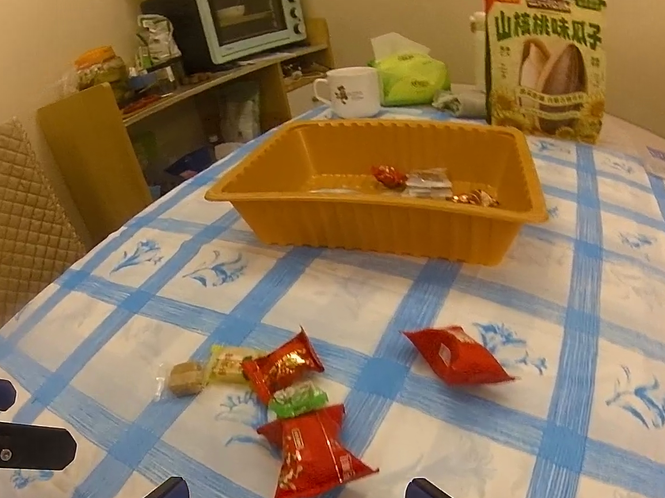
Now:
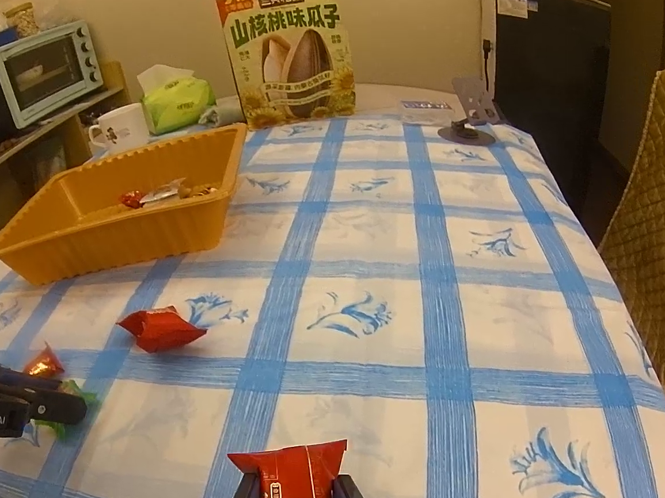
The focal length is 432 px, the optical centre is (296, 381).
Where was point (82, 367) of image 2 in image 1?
[345, 371]
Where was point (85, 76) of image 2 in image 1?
[289, 27]
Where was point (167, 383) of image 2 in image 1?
[460, 426]
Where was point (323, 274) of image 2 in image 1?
[614, 340]
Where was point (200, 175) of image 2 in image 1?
[463, 170]
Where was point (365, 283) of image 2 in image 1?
[652, 364]
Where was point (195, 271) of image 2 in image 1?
[479, 290]
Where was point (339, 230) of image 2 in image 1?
[620, 288]
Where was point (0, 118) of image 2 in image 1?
[194, 50]
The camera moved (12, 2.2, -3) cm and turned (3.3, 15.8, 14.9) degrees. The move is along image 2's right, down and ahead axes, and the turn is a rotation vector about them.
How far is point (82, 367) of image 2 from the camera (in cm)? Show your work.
Match in image 1: (345, 371)
Lens distortion: too large to triangulate
Depth by eye ≈ 30.4 cm
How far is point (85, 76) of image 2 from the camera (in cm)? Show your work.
Match in image 1: (289, 27)
Lens distortion: too large to triangulate
Depth by eye ≈ 110.0 cm
